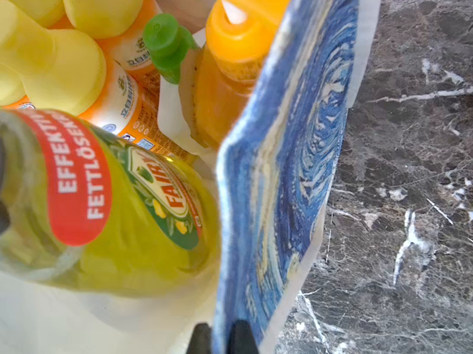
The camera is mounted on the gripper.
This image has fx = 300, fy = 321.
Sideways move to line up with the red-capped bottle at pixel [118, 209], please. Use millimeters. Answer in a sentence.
Lining my fingers up with the red-capped bottle at pixel [118, 209] takes a sideways move of 35 millimeters to the left.
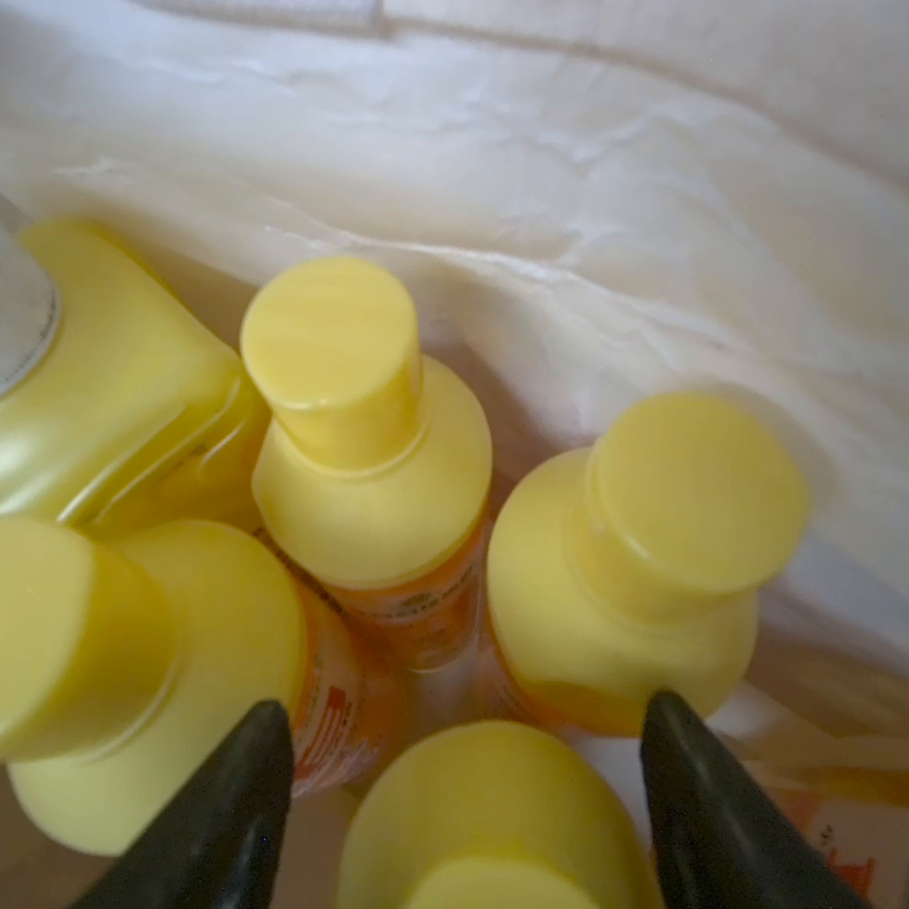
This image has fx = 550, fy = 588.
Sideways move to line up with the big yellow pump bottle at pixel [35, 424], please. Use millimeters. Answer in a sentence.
Lining my fingers up with the big yellow pump bottle at pixel [35, 424] takes a sideways move of 78 millimeters to the left.
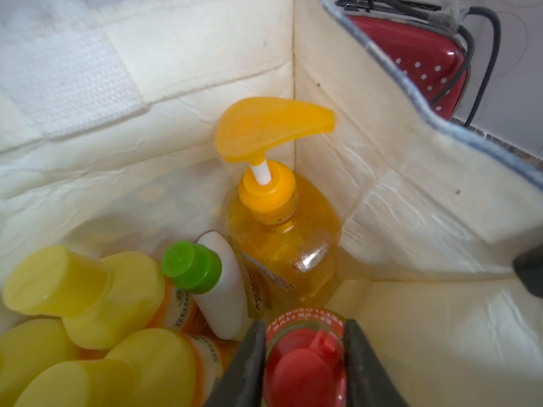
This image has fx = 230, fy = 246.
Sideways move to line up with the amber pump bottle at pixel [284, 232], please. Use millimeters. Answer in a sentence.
Lining my fingers up with the amber pump bottle at pixel [284, 232] takes a sideways move of 13 millimeters to the left.
